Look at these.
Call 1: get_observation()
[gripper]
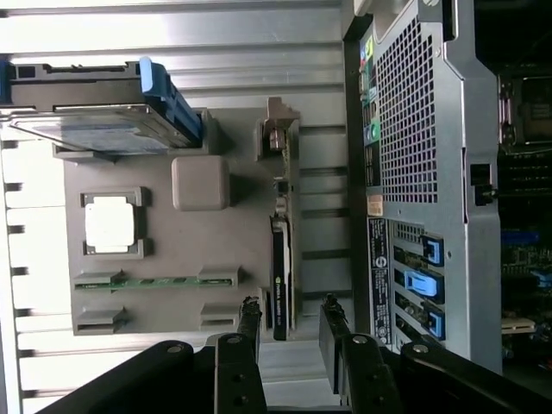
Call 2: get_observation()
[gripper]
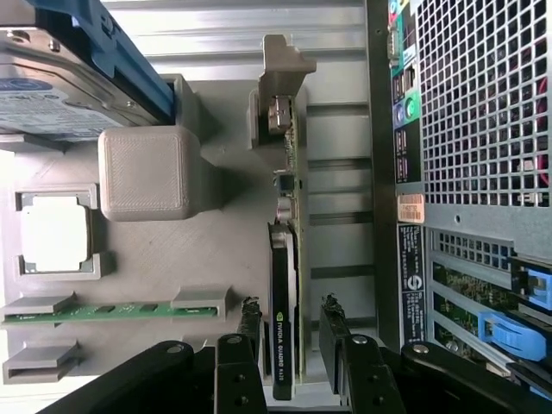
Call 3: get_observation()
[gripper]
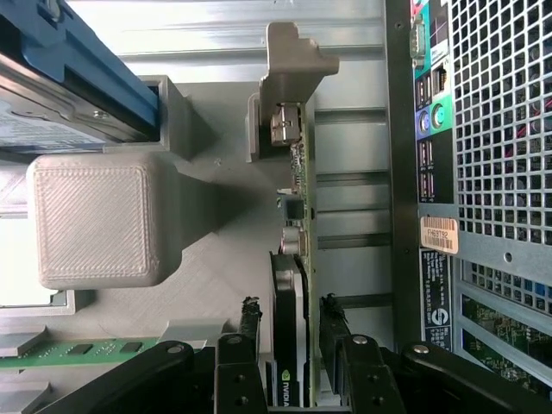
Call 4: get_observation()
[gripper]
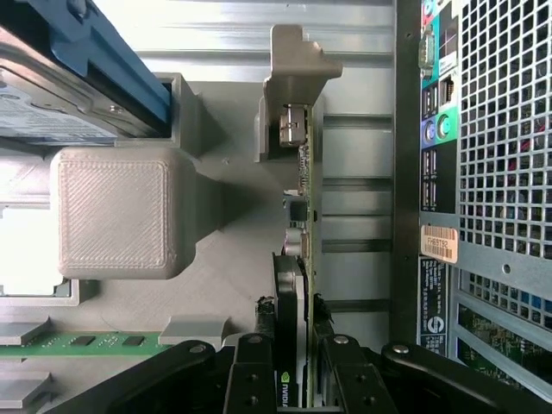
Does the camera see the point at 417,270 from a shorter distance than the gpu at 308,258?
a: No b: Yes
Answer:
a
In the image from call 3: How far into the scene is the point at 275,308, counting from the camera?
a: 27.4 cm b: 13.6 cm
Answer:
b
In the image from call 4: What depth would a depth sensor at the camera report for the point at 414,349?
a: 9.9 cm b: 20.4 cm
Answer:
a
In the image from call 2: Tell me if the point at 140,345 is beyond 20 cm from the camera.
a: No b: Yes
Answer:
b
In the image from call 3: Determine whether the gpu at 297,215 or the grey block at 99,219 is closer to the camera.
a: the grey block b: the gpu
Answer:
a
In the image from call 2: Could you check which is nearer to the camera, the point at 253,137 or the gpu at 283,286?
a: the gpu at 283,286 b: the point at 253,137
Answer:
a
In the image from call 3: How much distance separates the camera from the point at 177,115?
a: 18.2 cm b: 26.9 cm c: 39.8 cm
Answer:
a
